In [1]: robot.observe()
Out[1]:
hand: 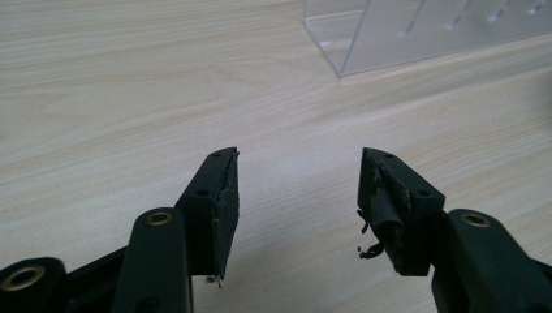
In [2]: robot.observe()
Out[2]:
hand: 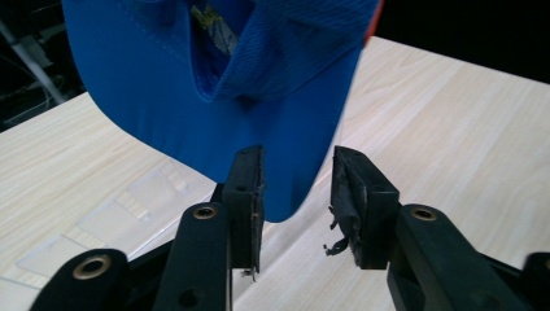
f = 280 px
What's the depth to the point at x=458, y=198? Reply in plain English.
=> The point at x=458, y=198 is at a depth of 9.9 in.
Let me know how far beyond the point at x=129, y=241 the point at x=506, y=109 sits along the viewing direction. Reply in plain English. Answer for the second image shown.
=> The point at x=506, y=109 sits deeper in the scene than the point at x=129, y=241, by 3.5 in.
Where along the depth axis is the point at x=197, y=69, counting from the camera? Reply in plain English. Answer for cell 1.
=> The camera is separated from the point at x=197, y=69 by 7.1 in.
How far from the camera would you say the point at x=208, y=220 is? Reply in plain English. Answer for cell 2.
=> The estimated depth of the point at x=208, y=220 from the camera is 2.7 in.
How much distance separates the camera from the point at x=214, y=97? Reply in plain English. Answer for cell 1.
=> The z-distance from the camera to the point at x=214, y=97 is 6.7 in.
